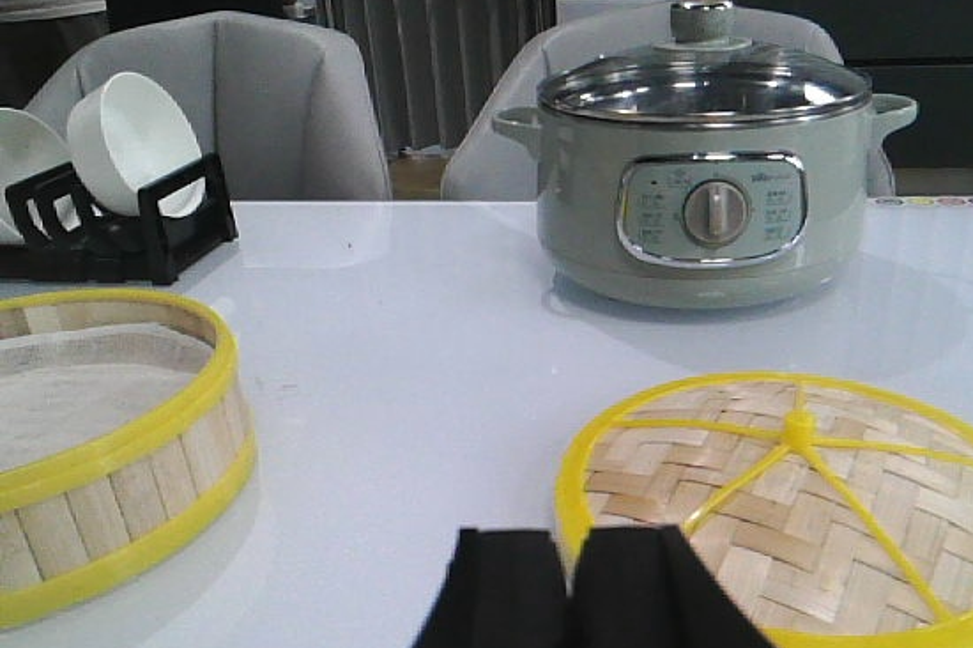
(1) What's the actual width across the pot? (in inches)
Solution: 9.9 inches
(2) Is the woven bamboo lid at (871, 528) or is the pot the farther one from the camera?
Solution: The pot
